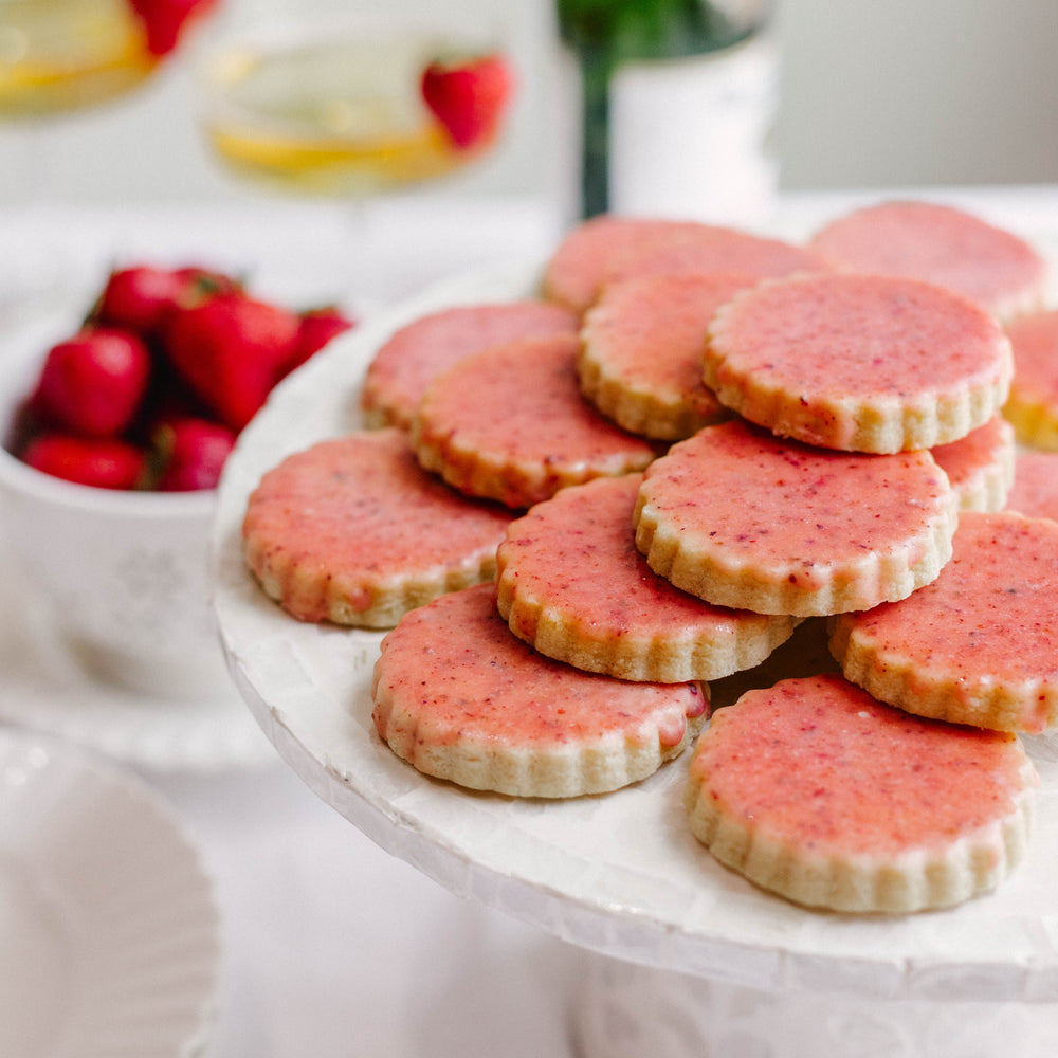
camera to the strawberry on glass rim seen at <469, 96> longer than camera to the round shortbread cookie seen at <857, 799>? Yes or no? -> yes
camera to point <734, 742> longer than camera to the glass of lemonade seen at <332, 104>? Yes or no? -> no
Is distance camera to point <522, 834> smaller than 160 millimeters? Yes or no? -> no
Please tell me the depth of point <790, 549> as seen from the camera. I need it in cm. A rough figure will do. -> about 40 centimeters
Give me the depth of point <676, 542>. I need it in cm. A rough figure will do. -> about 40 centimeters
